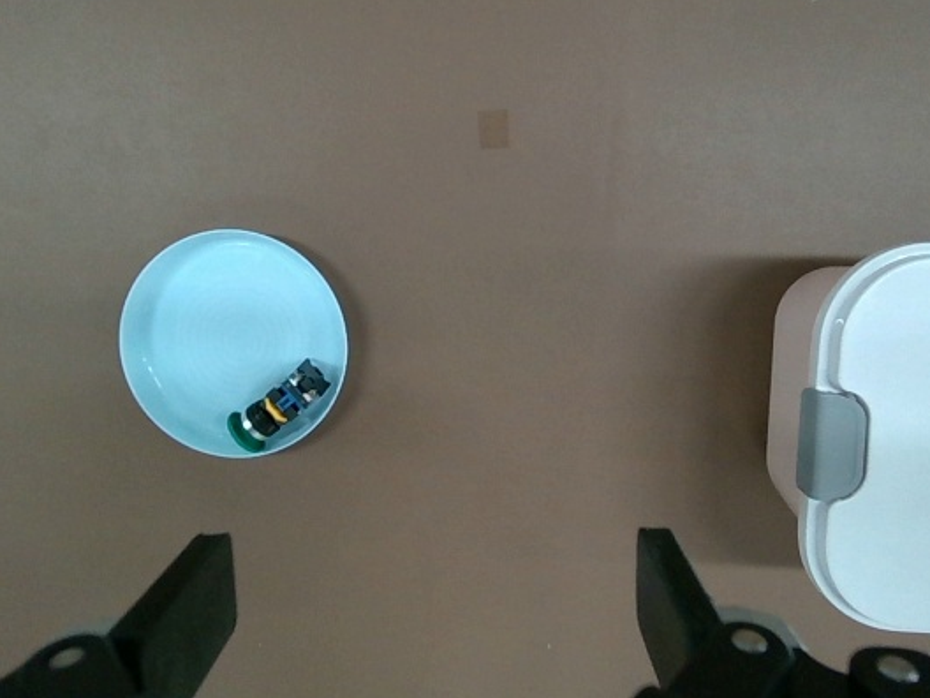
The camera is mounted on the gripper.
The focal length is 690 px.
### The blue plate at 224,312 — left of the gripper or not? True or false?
true

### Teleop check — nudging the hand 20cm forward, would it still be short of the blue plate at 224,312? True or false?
true

